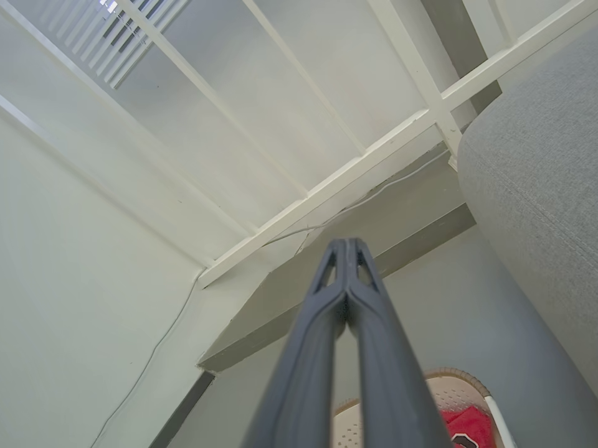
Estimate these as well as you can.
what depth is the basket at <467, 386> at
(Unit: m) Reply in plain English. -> The estimated depth of the basket at <467, 386> from the camera is 0.354 m.
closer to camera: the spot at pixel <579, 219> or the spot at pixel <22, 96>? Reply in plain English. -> Between the spot at pixel <579, 219> and the spot at pixel <22, 96>, the one more in the foreground is the spot at pixel <579, 219>.
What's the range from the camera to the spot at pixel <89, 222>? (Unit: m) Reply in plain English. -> The depth at the spot at pixel <89, 222> is 0.867 m.
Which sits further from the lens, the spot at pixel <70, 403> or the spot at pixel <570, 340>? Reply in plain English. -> Of the two, the spot at pixel <570, 340> and the spot at pixel <70, 403>, the farther is the spot at pixel <70, 403>.
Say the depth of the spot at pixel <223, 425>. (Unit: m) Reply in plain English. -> From the lens, the spot at pixel <223, 425> is about 0.842 m away.
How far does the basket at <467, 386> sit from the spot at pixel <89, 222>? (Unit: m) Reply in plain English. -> The 3D distance between the spot at pixel <89, 222> and the basket at <467, 386> comes to 0.942 m.
